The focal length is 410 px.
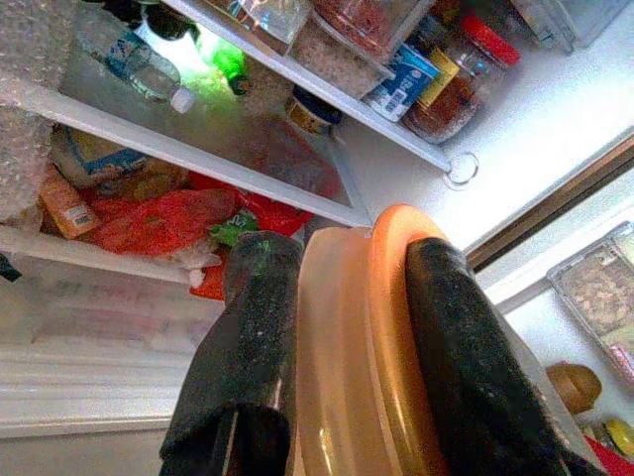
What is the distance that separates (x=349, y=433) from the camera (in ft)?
0.220

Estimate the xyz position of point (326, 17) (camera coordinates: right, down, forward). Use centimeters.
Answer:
(0.6, -21.2, 38.3)

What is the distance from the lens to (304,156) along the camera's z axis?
69.8 centimetres

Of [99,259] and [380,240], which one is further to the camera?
[99,259]

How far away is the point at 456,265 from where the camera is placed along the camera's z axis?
8.2cm

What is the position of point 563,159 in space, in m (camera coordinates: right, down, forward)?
(0.292, -0.095, 0.478)

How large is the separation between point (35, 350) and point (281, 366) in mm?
792

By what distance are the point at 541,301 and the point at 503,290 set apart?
43 mm

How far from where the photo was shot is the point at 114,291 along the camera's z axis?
626mm

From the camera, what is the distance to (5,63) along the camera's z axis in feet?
0.932

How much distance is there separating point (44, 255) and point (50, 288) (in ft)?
0.300

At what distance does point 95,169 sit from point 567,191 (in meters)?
0.595

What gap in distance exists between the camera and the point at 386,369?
0.220ft

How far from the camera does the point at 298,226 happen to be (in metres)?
0.632

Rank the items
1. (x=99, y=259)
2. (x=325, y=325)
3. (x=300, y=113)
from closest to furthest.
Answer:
(x=325, y=325) → (x=99, y=259) → (x=300, y=113)

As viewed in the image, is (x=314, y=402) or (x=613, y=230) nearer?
(x=314, y=402)

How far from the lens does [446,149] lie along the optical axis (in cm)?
57.9

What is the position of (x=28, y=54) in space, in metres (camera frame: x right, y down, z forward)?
(-0.213, -0.135, 0.291)

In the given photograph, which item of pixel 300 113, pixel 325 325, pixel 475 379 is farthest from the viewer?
pixel 300 113

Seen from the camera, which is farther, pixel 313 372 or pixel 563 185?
pixel 563 185

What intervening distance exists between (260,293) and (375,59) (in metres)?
0.402

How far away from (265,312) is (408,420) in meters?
0.029

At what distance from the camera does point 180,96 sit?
0.466m
